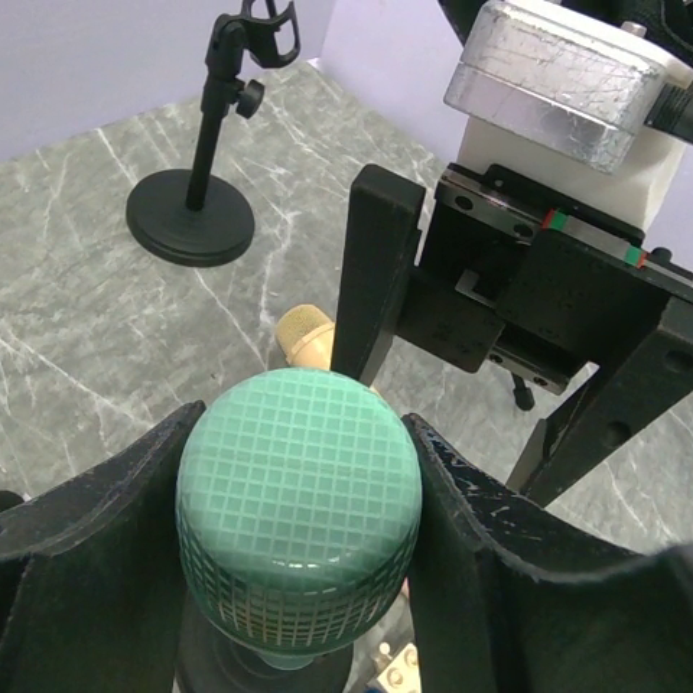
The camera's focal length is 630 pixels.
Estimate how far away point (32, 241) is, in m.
0.508
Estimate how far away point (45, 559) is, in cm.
6.3
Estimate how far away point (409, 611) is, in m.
0.417
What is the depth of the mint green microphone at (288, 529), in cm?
10.9
